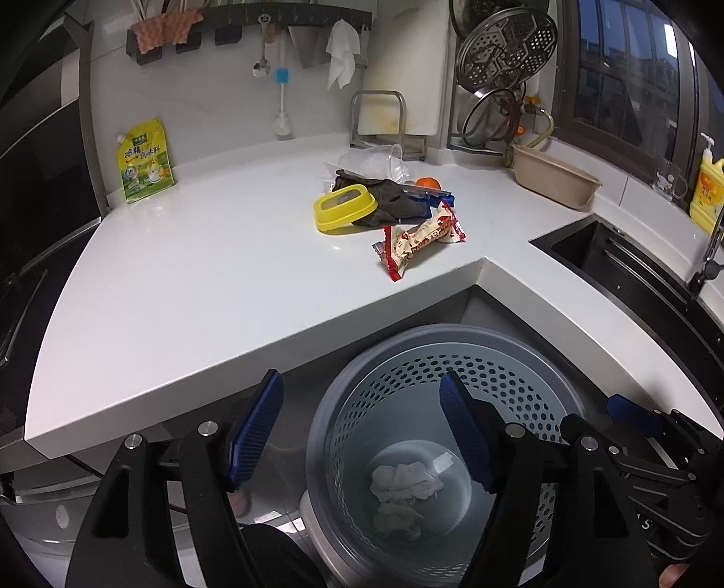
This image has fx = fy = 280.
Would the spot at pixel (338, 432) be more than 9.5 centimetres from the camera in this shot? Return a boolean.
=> True
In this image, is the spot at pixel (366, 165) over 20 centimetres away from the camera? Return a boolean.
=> True
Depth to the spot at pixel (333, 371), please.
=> Roughly 25 centimetres from the viewpoint.
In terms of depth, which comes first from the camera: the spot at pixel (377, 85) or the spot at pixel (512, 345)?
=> The spot at pixel (512, 345) is nearer the lens.
